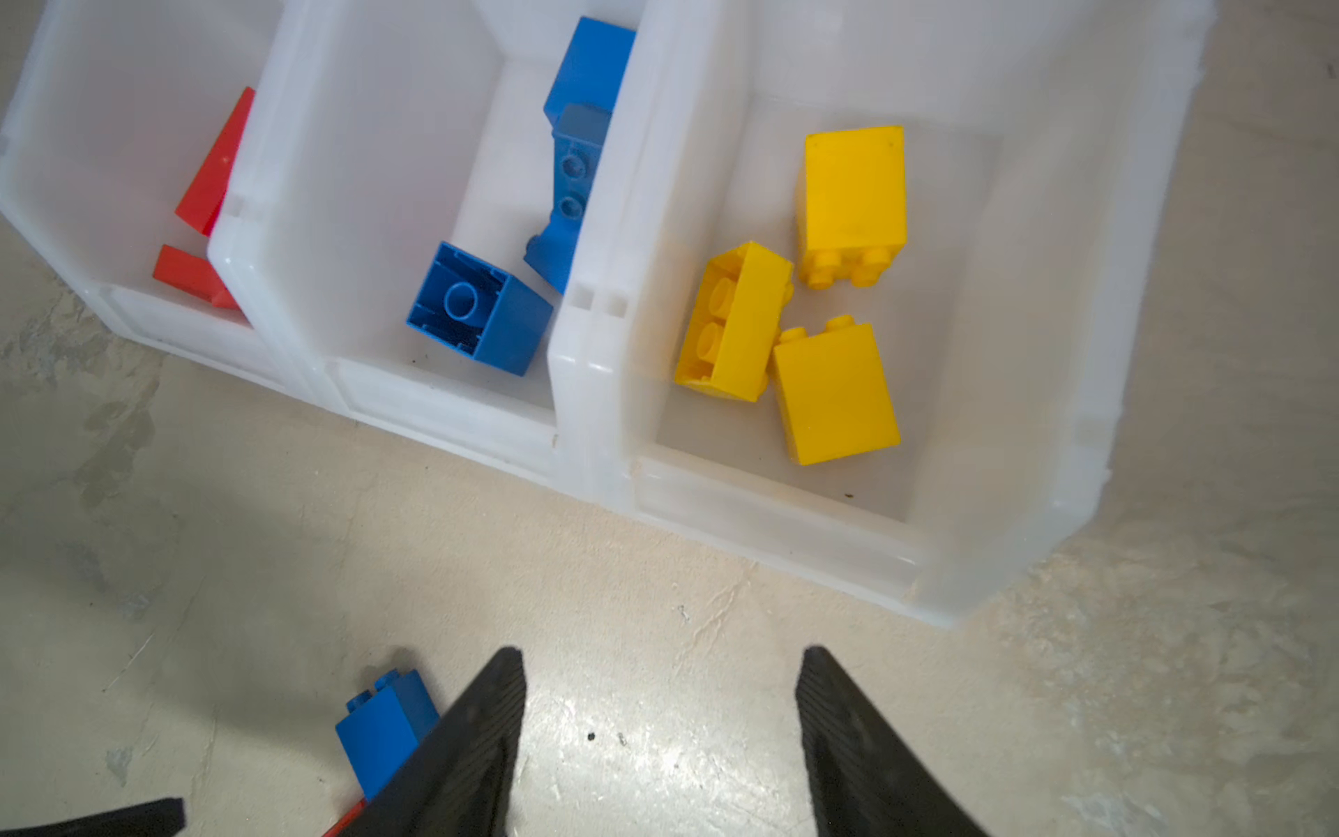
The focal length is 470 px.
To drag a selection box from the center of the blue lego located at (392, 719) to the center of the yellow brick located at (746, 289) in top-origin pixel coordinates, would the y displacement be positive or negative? negative
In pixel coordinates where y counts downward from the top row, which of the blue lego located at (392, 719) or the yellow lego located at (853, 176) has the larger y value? the blue lego
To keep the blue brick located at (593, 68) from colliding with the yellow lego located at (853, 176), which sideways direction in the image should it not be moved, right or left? right
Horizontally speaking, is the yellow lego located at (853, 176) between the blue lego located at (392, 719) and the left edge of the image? no
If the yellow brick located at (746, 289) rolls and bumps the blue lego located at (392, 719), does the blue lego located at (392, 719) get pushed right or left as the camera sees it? left
